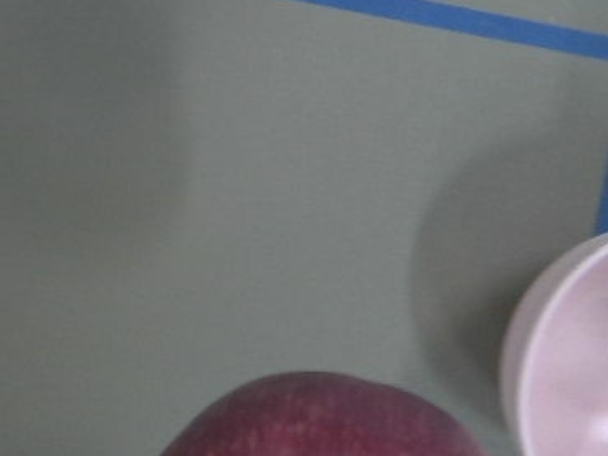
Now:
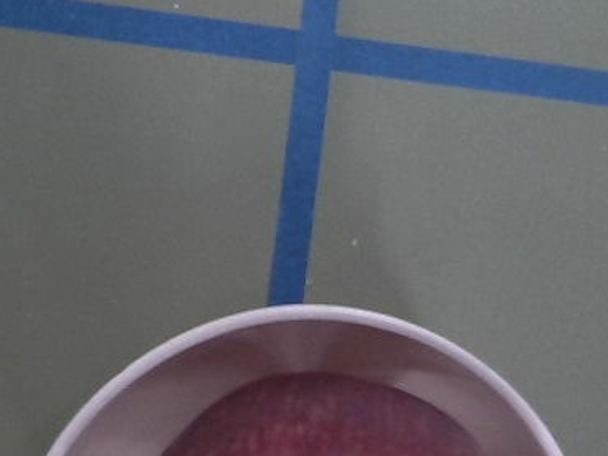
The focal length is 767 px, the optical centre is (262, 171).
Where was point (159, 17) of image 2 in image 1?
[539, 26]
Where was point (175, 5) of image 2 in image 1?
[550, 19]
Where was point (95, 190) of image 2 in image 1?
[491, 142]
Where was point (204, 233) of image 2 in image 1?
[559, 174]
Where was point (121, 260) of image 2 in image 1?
[506, 189]
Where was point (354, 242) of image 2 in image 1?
out of view
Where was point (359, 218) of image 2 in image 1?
out of view
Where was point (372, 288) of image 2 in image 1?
out of view
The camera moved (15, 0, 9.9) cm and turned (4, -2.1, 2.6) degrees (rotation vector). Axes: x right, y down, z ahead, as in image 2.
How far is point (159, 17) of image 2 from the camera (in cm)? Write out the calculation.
In image 1: (539, 26)
Lens distortion: small
Corrected for the turn = (539, 26) rotated by (-4, 2.1, -2.6) degrees = (562, 66)
Shift in x = 562 - 159 = 403 px
Pixels from centre = 562 - 262 = 300 px
Depth = (focal length · move right - pixels from centre · move ahead) / shift = (767 · 15 - 300 · 9.9) / 403 = (11505 - 2970) / 403 = 8535 / 403 = 21.2 cm
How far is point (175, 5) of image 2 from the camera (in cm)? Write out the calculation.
In image 1: (550, 19)
Lens distortion: small
Corrected for the turn = (550, 19) rotated by (-4, 2.1, -2.6) degrees = (573, 59)
Shift in x = 573 - 175 = 398 px
Pixels from centre = 573 - 262 = 311 px
Depth = (focal length · move right - pixels from centre · move ahead) / shift = (767 · 15 - 311 · 9.9) / 398 = (11505 - 3078.9) / 398 = 8426.1 / 398 = 21.2 cm
